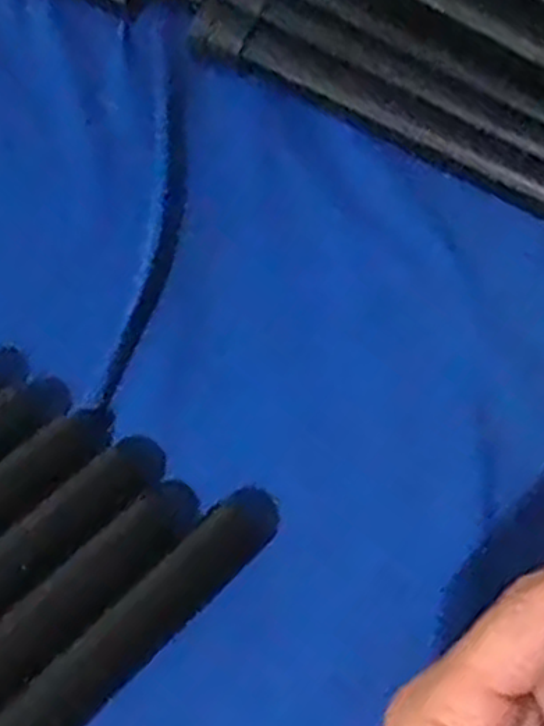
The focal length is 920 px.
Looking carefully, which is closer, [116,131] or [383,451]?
[383,451]

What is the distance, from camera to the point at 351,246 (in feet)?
1.575

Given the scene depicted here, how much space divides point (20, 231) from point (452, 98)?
24.6cm

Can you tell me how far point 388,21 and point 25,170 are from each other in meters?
0.223

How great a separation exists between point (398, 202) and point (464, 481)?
173 mm

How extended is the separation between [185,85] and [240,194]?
0.281ft

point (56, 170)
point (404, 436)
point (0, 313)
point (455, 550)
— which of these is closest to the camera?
point (455, 550)

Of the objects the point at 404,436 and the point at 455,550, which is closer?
the point at 455,550

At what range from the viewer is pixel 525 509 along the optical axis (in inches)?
14.97

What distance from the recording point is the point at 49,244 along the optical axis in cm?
47.9

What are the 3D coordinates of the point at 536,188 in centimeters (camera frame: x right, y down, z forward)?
(13.4, -8.7, 49.9)

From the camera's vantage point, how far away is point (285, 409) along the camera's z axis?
0.412 m

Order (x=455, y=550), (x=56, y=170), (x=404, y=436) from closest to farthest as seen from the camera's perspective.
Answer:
(x=455, y=550), (x=404, y=436), (x=56, y=170)

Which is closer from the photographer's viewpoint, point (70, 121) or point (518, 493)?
point (518, 493)

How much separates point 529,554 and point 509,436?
63mm

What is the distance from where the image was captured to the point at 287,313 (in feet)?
1.466

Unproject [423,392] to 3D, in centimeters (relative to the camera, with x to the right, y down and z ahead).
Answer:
(6.7, 1.4, 42.3)

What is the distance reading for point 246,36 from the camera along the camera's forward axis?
0.555 m

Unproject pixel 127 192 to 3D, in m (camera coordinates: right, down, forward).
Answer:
(-0.076, -0.089, 0.493)

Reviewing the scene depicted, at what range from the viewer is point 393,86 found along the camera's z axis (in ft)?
1.771

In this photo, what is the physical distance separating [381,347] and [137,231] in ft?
0.454

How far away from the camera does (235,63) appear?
548 millimetres

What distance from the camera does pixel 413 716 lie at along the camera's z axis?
0.236 metres
